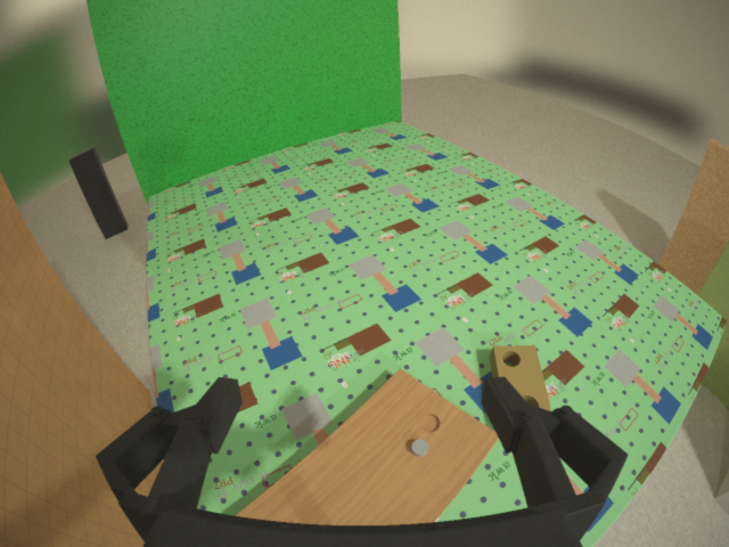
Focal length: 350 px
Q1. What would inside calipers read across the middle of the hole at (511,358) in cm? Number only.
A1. 2

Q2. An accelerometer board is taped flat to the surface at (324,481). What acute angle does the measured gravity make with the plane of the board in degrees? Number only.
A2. 90

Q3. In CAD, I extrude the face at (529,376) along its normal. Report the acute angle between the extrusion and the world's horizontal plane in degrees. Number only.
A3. 90

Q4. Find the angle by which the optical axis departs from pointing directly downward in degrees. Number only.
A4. 48

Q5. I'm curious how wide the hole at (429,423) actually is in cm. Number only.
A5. 2

